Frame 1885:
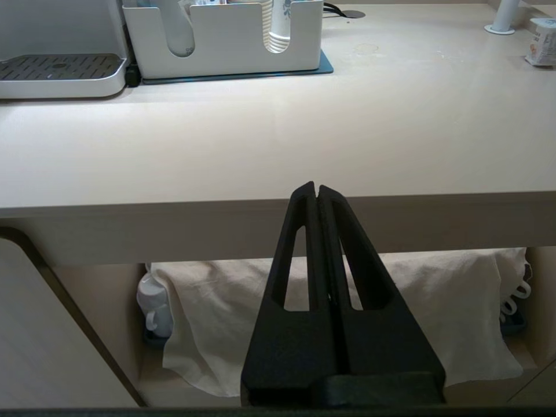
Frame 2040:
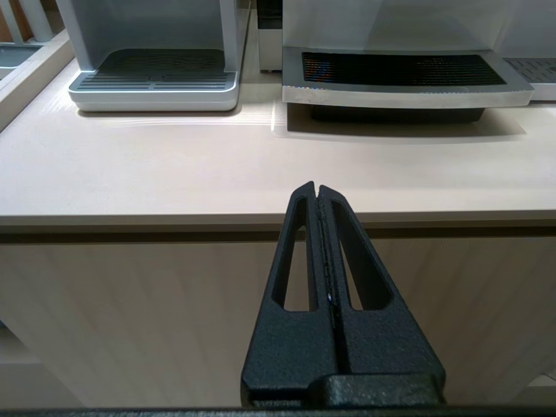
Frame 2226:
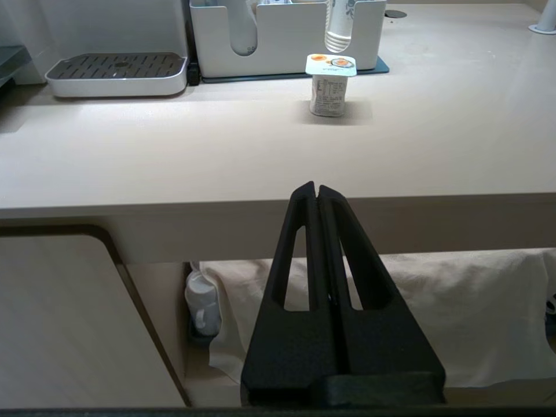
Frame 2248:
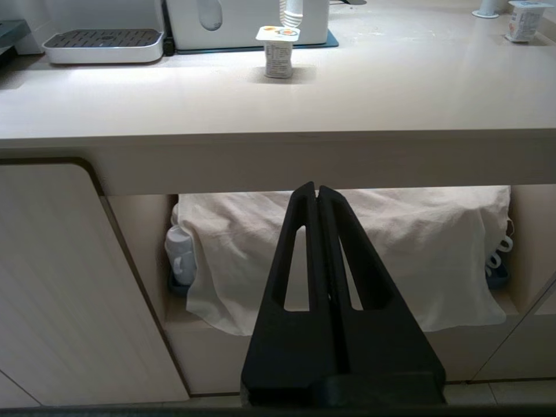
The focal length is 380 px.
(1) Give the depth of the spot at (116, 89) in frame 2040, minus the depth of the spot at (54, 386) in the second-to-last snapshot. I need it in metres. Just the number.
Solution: -0.160
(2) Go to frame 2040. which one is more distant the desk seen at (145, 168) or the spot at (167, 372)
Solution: spot at (167, 372)
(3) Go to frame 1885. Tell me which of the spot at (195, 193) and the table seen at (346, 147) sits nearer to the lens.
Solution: spot at (195, 193)
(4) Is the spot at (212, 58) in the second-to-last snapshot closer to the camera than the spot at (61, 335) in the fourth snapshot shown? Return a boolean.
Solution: True
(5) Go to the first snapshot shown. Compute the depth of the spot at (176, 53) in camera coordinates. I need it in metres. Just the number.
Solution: 0.556
